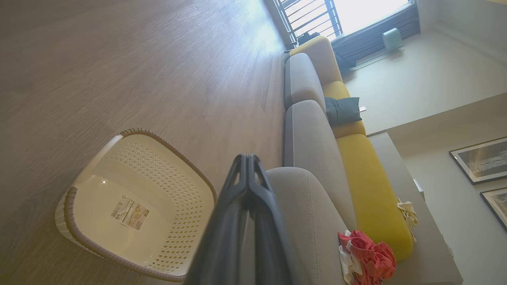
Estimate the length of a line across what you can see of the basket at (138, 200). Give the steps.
Actual size ≈ 23.5 cm
Edges: (112, 261), (164, 140)
Size in pixels = √((164 - 112)² + (261 - 140)²) = 132 px
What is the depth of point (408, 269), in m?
1.217
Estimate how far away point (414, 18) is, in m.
2.701
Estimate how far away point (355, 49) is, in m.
3.127
